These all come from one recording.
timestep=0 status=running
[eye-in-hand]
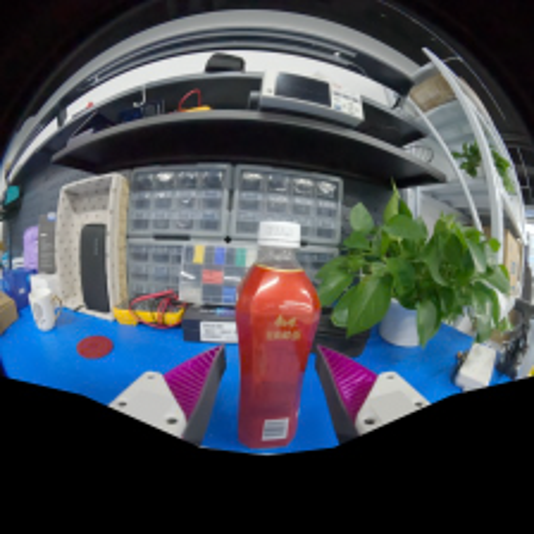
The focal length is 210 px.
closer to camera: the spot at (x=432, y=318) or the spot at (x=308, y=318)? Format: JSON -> {"estimate": "spot at (x=308, y=318)"}
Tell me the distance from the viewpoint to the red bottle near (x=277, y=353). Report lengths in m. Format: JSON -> {"estimate_m": 0.132}
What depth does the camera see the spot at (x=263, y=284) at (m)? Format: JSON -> {"estimate_m": 0.132}
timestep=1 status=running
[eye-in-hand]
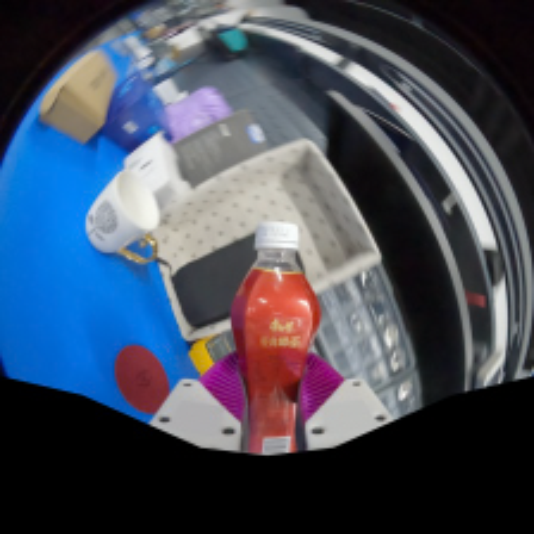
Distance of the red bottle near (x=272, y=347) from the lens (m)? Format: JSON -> {"estimate_m": 0.101}
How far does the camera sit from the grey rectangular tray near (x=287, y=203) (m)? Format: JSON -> {"estimate_m": 0.404}
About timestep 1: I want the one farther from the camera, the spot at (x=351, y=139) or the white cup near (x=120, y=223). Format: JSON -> {"estimate": "spot at (x=351, y=139)"}
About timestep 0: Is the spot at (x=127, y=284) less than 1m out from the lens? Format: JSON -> {"estimate": true}
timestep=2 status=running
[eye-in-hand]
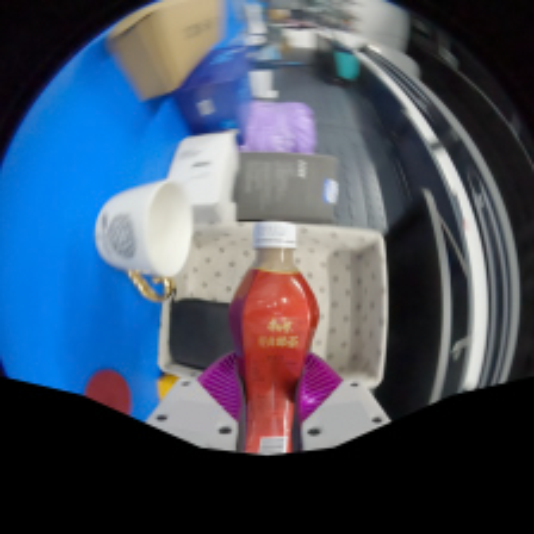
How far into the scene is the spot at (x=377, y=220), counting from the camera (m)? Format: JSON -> {"estimate_m": 0.603}
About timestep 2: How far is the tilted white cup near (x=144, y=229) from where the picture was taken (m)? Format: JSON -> {"estimate_m": 0.133}
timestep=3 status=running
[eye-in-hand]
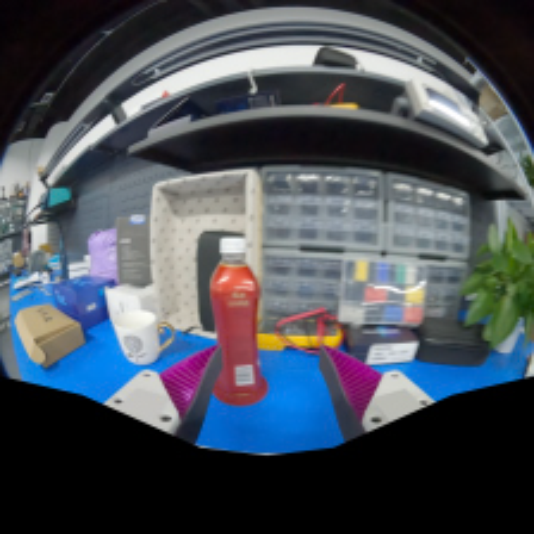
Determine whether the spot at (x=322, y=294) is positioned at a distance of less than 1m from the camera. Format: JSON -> {"estimate": true}
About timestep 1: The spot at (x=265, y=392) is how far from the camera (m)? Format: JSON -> {"estimate_m": 0.106}
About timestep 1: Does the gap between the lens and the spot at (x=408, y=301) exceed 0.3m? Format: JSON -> {"estimate": true}
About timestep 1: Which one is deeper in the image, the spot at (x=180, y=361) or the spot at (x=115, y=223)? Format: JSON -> {"estimate": "spot at (x=180, y=361)"}
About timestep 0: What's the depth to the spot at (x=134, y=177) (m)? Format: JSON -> {"estimate_m": 0.431}
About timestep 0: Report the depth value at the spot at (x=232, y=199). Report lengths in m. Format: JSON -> {"estimate_m": 0.479}
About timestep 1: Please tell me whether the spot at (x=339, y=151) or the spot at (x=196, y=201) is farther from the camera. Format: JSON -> {"estimate": "spot at (x=339, y=151)"}
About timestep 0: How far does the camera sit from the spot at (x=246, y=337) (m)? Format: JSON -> {"estimate_m": 0.134}
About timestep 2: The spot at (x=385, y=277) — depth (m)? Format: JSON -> {"estimate_m": 0.290}
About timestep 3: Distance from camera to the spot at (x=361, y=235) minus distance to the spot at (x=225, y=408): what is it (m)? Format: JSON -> {"estimate_m": 0.186}
